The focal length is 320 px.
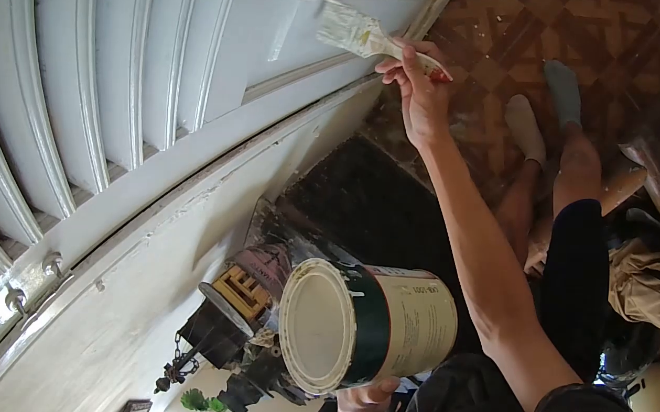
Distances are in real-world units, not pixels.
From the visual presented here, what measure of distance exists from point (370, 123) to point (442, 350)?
1.055 meters

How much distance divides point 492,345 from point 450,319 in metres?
0.123

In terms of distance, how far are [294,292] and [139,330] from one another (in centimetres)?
55.6

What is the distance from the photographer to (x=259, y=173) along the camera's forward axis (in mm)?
659

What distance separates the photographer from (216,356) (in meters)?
0.731

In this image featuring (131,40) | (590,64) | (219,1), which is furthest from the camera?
(590,64)

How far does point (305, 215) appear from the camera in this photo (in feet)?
3.087

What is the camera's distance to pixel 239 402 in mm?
1527

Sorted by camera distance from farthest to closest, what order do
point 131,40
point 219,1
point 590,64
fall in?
1. point 590,64
2. point 219,1
3. point 131,40

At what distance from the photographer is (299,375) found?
0.808 ft

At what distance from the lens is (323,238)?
88.3 cm

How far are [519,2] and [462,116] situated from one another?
0.444m

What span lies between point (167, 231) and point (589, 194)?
0.683 m

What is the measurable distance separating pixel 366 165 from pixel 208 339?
764 mm

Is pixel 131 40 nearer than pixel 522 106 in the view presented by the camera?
Yes

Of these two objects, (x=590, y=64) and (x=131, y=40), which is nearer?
(x=131, y=40)

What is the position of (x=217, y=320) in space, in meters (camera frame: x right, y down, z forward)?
(-0.283, 0.284, 0.736)

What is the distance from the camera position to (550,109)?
2.545 ft

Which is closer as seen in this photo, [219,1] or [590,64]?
[219,1]

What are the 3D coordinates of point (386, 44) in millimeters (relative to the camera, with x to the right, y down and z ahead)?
(69, -202, 362)

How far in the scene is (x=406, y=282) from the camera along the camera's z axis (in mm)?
261

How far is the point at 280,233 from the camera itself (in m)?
0.815

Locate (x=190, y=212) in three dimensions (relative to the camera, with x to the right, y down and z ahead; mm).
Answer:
(-227, 8, 490)
